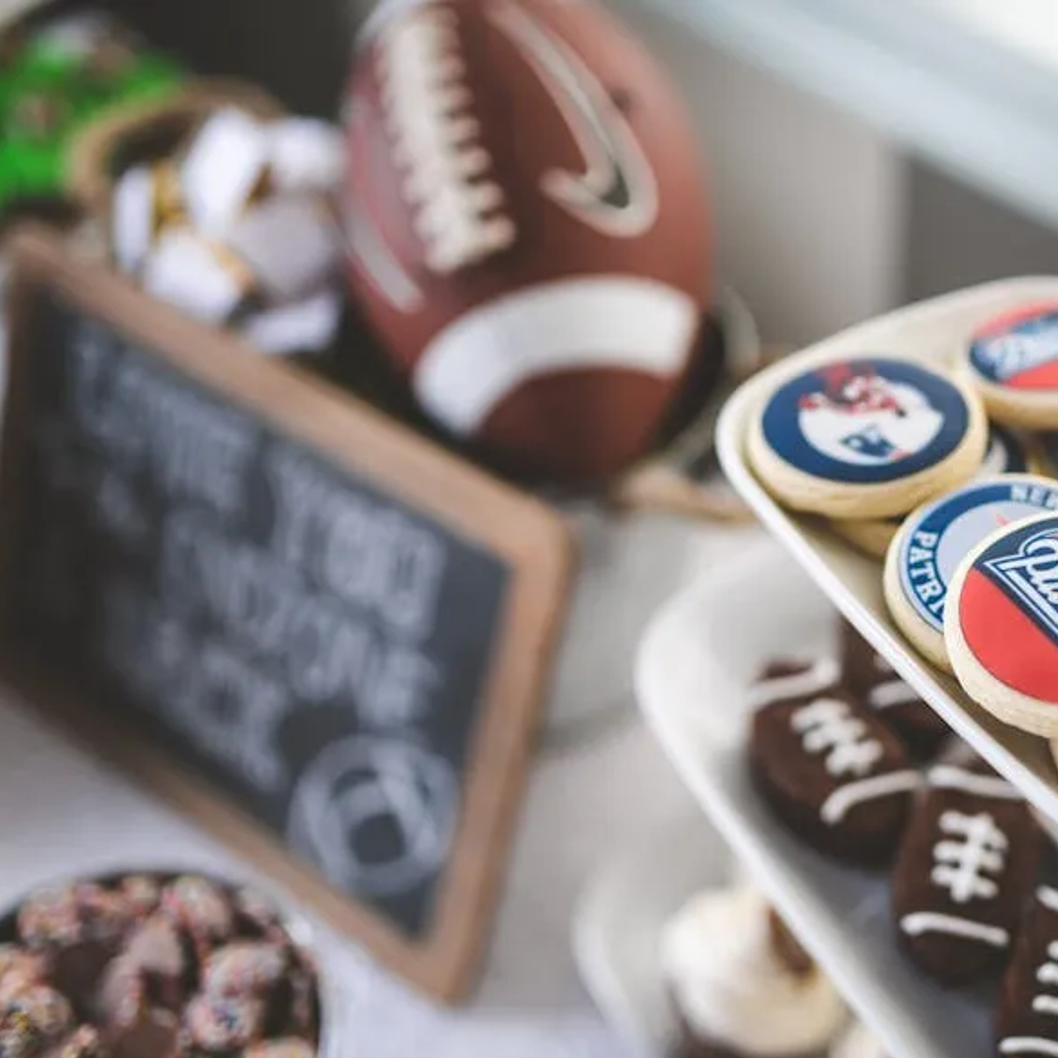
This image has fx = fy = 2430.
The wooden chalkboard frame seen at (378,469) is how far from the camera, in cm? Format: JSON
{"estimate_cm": 76.1}
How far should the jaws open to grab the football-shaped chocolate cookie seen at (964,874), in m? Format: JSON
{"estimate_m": 0.038}
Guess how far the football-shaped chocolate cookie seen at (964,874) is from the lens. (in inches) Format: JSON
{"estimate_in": 25.7}
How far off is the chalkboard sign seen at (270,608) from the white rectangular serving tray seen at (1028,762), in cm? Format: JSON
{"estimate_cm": 33.7}
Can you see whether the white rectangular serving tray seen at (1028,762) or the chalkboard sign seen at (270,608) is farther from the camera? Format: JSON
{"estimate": "chalkboard sign"}
